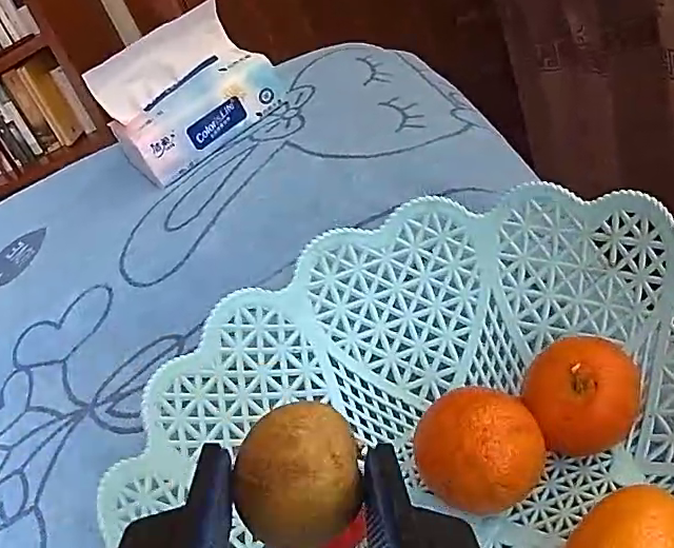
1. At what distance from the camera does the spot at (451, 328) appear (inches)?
about 9.4 inches
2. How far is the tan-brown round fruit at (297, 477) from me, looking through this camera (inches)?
about 4.3 inches
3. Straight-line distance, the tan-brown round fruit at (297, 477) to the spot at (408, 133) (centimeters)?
about 31.6 centimeters
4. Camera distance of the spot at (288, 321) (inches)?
about 9.3 inches
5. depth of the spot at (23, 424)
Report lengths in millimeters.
about 316 millimeters
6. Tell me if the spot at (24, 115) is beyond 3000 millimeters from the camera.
no
